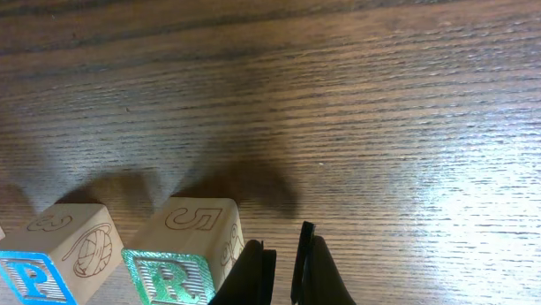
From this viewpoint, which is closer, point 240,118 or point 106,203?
point 240,118

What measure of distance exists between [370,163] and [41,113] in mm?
128

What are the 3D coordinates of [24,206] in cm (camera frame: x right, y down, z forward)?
(-12.1, 2.6, 13.7)

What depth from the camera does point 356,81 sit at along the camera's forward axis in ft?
0.282

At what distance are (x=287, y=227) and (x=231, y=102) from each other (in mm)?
53

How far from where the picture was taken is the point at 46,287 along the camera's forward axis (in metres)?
0.109

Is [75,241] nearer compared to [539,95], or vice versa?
[539,95]

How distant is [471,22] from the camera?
0.244 feet

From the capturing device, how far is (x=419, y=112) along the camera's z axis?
0.086 metres

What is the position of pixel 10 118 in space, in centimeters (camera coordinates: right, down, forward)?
(-10.8, -1.4, 11.6)

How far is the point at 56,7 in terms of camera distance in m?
0.093

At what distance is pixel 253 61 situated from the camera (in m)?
0.089

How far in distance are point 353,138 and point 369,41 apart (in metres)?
0.030

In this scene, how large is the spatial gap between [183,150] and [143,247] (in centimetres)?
3.6

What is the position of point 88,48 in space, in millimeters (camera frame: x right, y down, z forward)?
(-62, -36, 96)

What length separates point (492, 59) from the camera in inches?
3.04

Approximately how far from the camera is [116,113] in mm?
105

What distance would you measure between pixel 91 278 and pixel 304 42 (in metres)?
0.124

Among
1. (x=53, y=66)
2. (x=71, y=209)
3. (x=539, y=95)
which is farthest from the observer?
(x=71, y=209)

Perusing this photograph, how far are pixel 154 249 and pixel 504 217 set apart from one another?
115 millimetres

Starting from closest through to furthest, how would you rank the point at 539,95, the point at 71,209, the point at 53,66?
1. the point at 539,95
2. the point at 53,66
3. the point at 71,209

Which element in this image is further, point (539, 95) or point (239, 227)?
point (239, 227)

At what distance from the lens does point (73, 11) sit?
0.302ft
